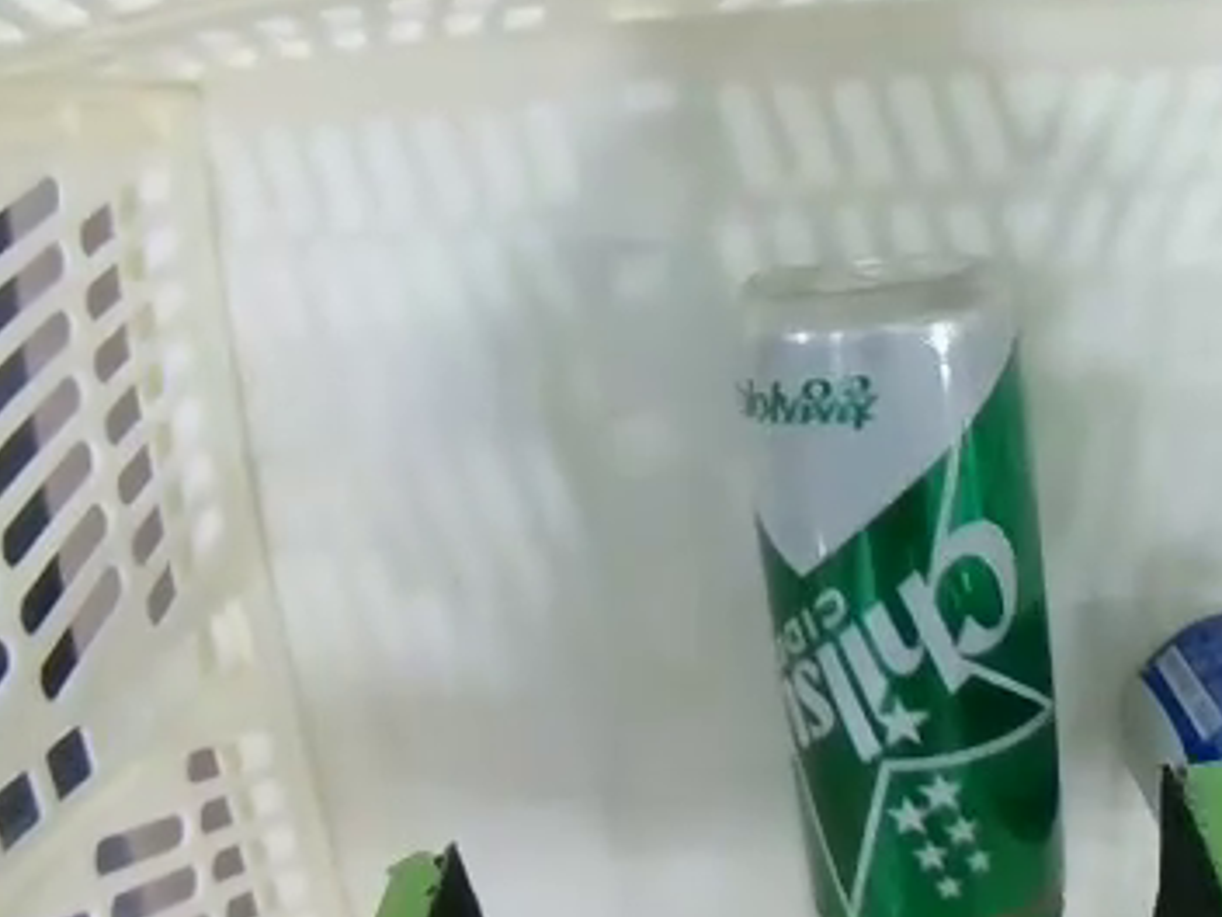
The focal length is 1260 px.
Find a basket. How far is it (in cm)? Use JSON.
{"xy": [251, 109], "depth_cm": 23.0}
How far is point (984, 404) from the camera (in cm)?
20.9
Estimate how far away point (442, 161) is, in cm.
23.5
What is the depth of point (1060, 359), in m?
0.247
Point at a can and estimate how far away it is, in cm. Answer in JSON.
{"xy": [900, 543], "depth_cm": 21.3}
